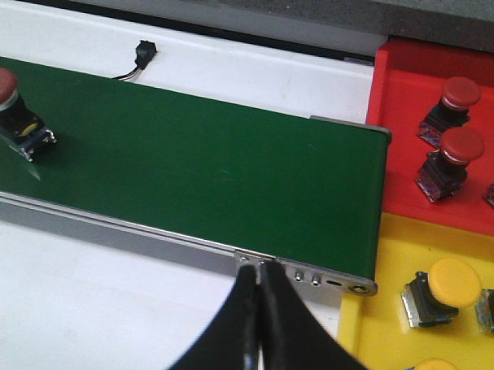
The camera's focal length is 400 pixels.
from the camera's view, the red button at pixel [461, 142] is, relative to the yellow tray at pixel [375, 333], on the right.
To place the yellow button at pixel [454, 282] at the yellow tray at pixel [375, 333], the robot would have to move it horizontally to the left in the image.
The way the red button at pixel [461, 142] must go, vertically in the frame, to land at the yellow button at pixel [454, 282] is down.
best vertical move in the frame to get away from the yellow tray at pixel [375, 333]: up
